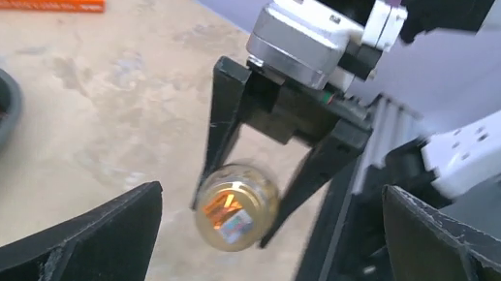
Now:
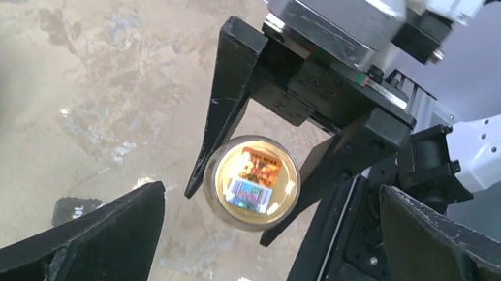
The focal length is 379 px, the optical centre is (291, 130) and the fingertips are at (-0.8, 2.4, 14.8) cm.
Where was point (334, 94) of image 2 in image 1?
[307, 112]
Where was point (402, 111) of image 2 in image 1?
[360, 121]
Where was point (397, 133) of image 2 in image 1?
[358, 139]
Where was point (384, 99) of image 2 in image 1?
[345, 112]
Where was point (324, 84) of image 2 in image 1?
[298, 105]
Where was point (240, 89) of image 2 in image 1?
[232, 113]
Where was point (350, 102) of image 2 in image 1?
[320, 117]
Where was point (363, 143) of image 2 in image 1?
[333, 150]
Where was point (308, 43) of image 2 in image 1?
[280, 72]
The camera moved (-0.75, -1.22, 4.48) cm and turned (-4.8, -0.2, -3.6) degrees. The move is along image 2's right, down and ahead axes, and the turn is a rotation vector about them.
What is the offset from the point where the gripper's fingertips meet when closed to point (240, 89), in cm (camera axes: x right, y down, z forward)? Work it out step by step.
In image 1: (232, 113)
Lens distortion: small
With the camera's turn undone = (232, 113) rotated by (4.8, 0.2, 3.6) degrees = (235, 77)
Parallax in y = 77 - 89 = -12 px
Pixels from centre = 77 - 130 = -53 px
Depth = (focal length * move down - pixels from centre * move ahead) / parallax = (379 * (-1.22) - (-53) * 4.48) / (-12) = (-462.38 - (-237.44)) / (-12) = -224.94 / (-12) = 18.7 cm
Right of the camera = (x - centre x) * depth / focal length = (240 - 291) * 18.7 / 379 = -2.5 cm
Down from the camera = (y - centre y) * depth / focal length = (89 - 130) * 18.7 / 379 = -2.0 cm
From the fingertips = (right, down, depth) - fingertips = (-2.5, -2.0, 18.7) - (-0.8, 2.4, 14.8) = (-1.7, -4.4, 3.9) cm
Between the fingers? no
